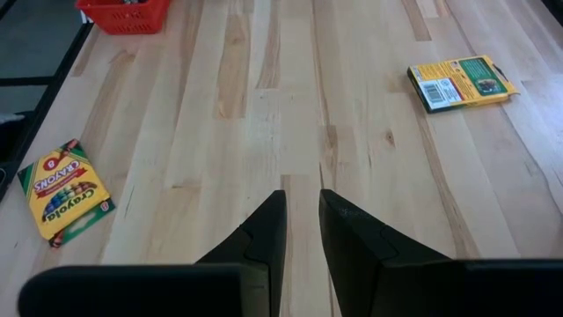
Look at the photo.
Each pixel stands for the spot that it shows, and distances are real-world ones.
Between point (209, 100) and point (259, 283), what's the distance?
It's about 355 millimetres.
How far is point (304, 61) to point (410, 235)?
They're about 263 millimetres apart.
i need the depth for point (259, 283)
47 millimetres, roughly.
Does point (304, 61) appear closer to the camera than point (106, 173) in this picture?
no
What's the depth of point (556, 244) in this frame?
About 261 millimetres from the camera.
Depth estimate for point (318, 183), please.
I'd estimate 307 millimetres.
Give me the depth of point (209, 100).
It's 377 millimetres away.
